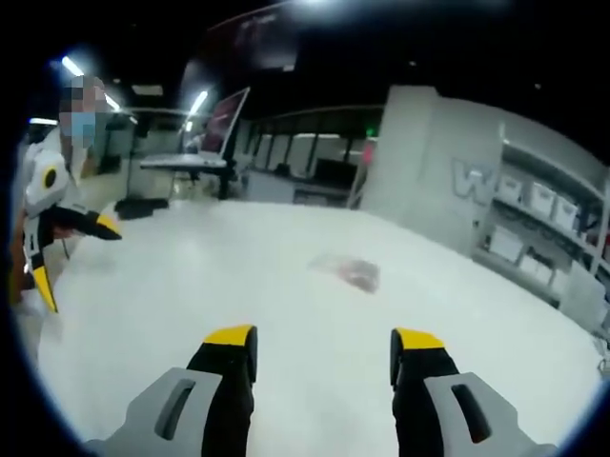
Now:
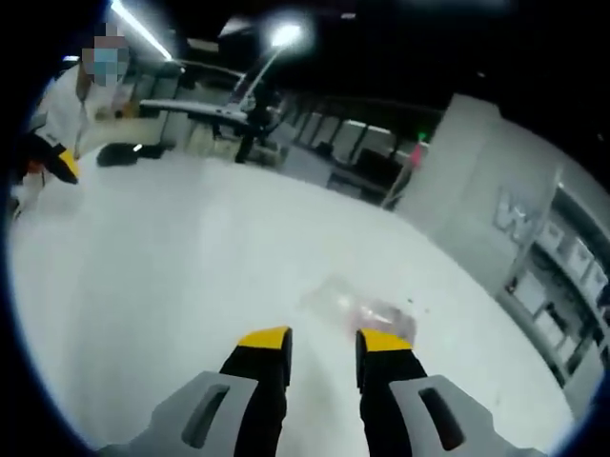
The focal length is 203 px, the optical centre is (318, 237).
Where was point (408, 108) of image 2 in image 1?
[351, 109]
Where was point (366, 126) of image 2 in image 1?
[316, 135]
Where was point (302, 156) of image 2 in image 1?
[264, 180]
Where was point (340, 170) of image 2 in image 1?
[302, 185]
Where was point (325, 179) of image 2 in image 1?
[290, 196]
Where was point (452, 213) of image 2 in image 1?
[413, 195]
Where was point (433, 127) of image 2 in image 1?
[378, 121]
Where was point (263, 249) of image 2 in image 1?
[275, 249]
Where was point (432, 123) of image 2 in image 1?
[377, 118]
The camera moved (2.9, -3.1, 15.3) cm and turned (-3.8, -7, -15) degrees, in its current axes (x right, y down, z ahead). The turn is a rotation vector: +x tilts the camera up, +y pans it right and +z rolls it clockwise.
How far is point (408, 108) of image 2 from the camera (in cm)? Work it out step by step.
Match in image 1: (351, 109)
Lens distortion: too large to triangulate
Depth ~ 279.5 cm
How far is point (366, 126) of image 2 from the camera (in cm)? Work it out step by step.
Match in image 1: (316, 135)
Lens distortion: too large to triangulate
Depth ~ 344.8 cm
